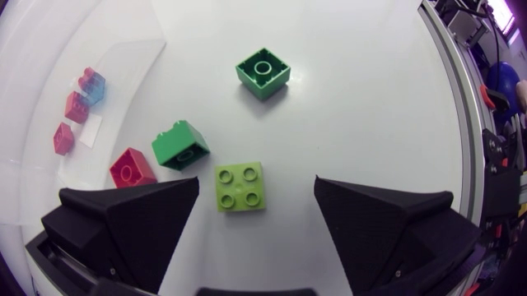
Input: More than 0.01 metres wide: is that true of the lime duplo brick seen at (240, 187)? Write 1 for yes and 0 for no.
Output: 1
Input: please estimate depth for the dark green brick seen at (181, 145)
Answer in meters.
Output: approx. 0.116 metres
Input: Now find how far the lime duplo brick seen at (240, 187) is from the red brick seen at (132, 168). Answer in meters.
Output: approx. 0.090 metres
